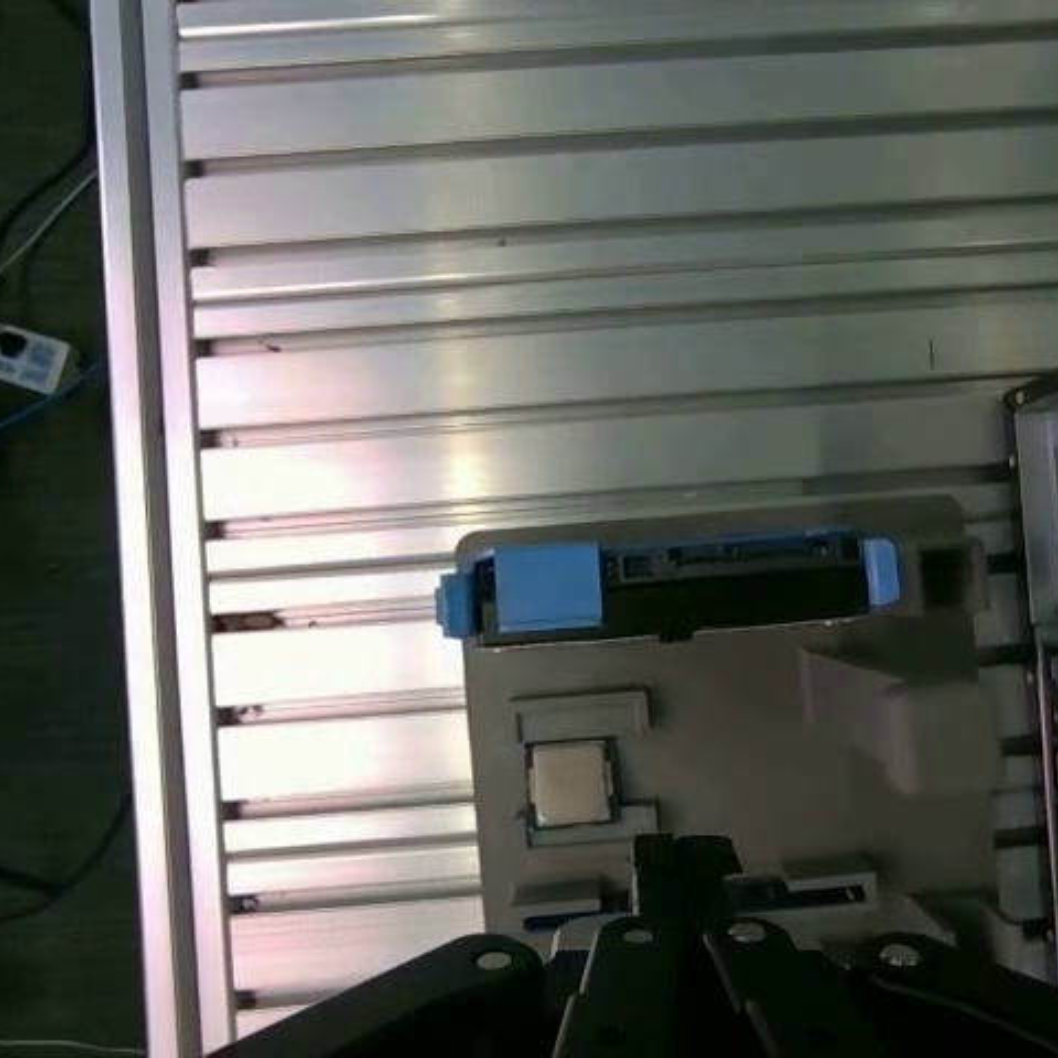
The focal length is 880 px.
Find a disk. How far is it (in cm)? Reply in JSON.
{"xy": [671, 587], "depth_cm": 22.3}
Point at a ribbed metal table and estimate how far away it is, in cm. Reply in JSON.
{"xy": [585, 265], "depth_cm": 38.6}
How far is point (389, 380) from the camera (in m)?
0.382
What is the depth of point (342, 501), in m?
0.379
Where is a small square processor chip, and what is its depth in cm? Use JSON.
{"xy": [565, 781], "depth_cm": 35.8}
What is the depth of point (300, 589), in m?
0.377
